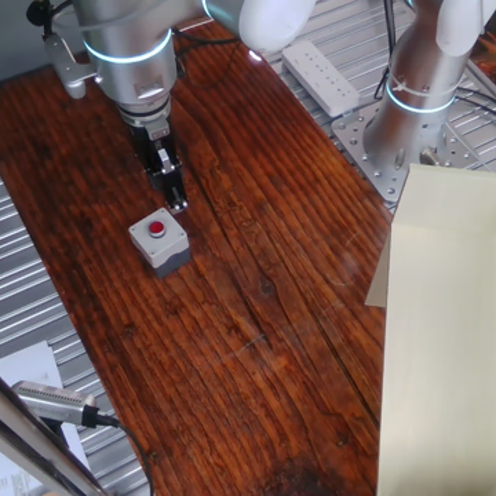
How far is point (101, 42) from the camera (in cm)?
68.8
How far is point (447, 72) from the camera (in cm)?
103.4
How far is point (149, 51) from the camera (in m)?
0.71
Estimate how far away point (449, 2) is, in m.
0.90
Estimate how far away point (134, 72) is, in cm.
72.6
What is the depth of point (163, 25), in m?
0.71
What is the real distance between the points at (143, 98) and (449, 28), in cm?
47.4
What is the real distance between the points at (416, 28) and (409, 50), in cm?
4.2
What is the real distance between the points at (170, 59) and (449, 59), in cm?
48.4
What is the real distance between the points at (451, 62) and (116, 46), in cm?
56.7
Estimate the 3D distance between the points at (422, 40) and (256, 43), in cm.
42.6
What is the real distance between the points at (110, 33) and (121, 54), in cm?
3.0
